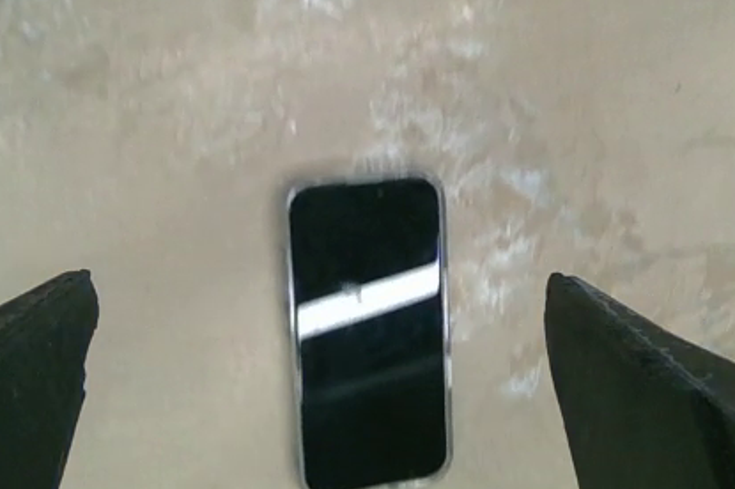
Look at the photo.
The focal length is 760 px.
**Longest visible extent of the phone at [363, 337]?**
5.8 inches

**More than 6 inches wide: is that true of the phone at [363, 337]? Answer yes or no.**
no

**How far does the phone at [363, 337] lie from the point of view of this shot?**
13.6 inches

